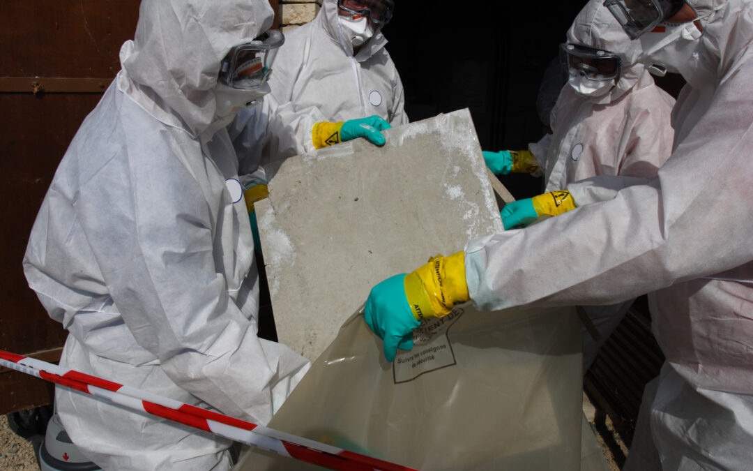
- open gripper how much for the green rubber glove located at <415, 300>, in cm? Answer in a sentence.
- Side to side, the width of the green rubber glove located at <415, 300> is about 9.3 centimetres.
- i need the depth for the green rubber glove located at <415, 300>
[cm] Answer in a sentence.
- The green rubber glove located at <415, 300> is at a depth of 97.5 centimetres.
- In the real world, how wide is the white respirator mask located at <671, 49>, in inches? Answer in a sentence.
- The width of the white respirator mask located at <671, 49> is 5.1 inches.
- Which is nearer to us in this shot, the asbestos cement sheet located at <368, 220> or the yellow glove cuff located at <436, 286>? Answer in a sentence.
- Looking at the asbestos cement sheet located at <368, 220> and the yellow glove cuff located at <436, 286>, the camera sits closer to the yellow glove cuff.
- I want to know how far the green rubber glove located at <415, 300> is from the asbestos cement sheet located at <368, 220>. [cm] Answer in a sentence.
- As the crow flies, the green rubber glove located at <415, 300> to the asbestos cement sheet located at <368, 220> is 30.3 centimetres.
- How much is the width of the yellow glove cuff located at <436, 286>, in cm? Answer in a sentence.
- The yellow glove cuff located at <436, 286> is roughly 8.8 centimetres across.
